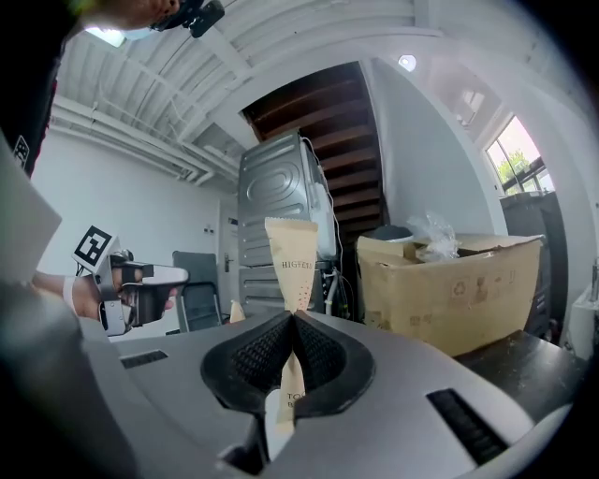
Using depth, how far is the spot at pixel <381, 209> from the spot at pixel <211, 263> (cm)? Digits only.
259.1
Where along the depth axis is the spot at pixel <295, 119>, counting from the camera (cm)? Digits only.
130.0
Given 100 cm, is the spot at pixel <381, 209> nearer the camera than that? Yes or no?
no
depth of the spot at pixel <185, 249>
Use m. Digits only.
1.668
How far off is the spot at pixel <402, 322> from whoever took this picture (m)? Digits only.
0.251
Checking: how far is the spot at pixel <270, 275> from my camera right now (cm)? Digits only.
70.2
